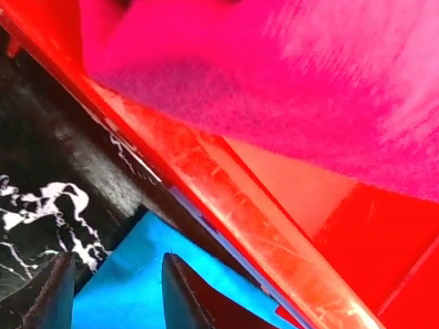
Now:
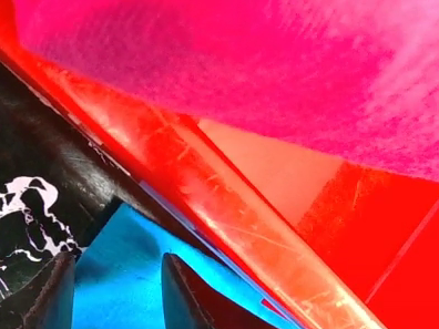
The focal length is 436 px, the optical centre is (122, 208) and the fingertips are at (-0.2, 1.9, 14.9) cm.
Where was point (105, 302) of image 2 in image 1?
[126, 305]
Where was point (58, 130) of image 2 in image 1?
[91, 140]
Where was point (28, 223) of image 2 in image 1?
[59, 226]
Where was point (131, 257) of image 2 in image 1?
[154, 262]
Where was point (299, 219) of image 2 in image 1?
[317, 232]
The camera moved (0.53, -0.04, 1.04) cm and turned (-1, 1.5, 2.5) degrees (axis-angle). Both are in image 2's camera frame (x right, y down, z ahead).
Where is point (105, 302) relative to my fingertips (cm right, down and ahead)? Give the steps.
In image 1: (126, 305)
Lens distortion: small
Corrected for the turn = (126, 305) rotated by (1, -1.5, -2.5) degrees = (119, 297)
Disparity in x = 119 - 105 = 14 px
Pixels from centre = 119 - 122 = -3 px
Depth = (focal length * move right - pixels from centre * move ahead) / disparity = (436 * 0.53 - (-3) * 1.04) / 14 = (231.08 - (-3.12)) / 14 = 234.2 / 14 = 16.7 cm
Right of the camera = (x - centre x) * depth / focal length = (105 - 122) * 16.7 / 436 = -0.7 cm
Down from the camera = (y - centre y) * depth / focal length = (302 - 208) * 16.7 / 436 = 3.6 cm
Offset = (right, down, depth) - fingertips = (-0.7, 3.6, 16.7) - (-0.2, 1.9, 14.9) = (-0.5, 1.7, 1.8) cm
Between the fingers? no
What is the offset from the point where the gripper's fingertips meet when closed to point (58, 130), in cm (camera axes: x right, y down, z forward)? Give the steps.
In image 1: (91, 140)
Lens distortion: small
Corrected for the turn = (91, 140) rotated by (1, -1.5, -2.5) degrees = (76, 134)
Disparity in x = 76 - 58 = 18 px
Pixels from centre = 76 - 122 = -46 px
Depth = (focal length * move right - pixels from centre * move ahead) / disparity = (436 * 0.53 - (-46) * 1.04) / 18 = (231.08 - (-47.84)) / 18 = 278.92 / 18 = 15.5 cm
Right of the camera = (x - centre x) * depth / focal length = (58 - 122) * 15.5 / 436 = -2.3 cm
Down from the camera = (y - centre y) * depth / focal length = (130 - 208) * 15.5 / 436 = -2.8 cm
Offset = (right, down, depth) - fingertips = (-2.3, -2.8, 15.5) - (-0.2, 1.9, 14.9) = (-2.1, -4.7, 0.6) cm
Between the fingers? no
